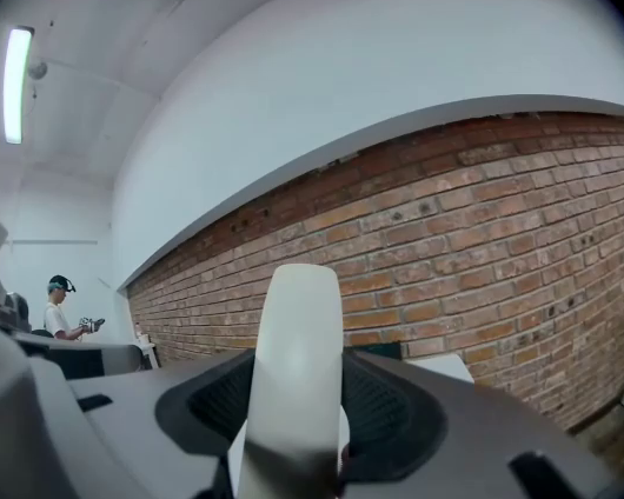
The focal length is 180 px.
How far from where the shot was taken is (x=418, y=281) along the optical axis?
0.491 metres

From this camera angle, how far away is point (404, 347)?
487 millimetres

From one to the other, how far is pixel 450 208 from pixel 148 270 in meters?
2.047

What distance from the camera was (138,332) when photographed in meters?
1.356

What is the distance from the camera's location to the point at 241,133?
0.596 metres

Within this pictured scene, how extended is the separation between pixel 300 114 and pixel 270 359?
64.2 cm

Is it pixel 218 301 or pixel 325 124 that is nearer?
pixel 325 124

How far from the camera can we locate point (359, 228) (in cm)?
56.8

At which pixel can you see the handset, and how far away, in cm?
[298, 365], 7.9 cm

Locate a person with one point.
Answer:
[57, 318]

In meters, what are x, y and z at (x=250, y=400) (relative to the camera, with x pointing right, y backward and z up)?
(-0.032, -0.072, -0.080)

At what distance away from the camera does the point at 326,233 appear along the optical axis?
1.997 ft

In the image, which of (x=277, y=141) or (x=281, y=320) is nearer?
(x=281, y=320)

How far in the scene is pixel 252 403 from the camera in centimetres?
7.0

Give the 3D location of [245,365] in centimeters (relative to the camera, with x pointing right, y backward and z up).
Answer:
(-3.3, -7.5, -5.8)

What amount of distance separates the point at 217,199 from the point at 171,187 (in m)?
0.482

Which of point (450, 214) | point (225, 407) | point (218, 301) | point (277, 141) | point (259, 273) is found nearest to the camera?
point (225, 407)

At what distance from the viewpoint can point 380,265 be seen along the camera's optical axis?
536 mm

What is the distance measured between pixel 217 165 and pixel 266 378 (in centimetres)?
79.1
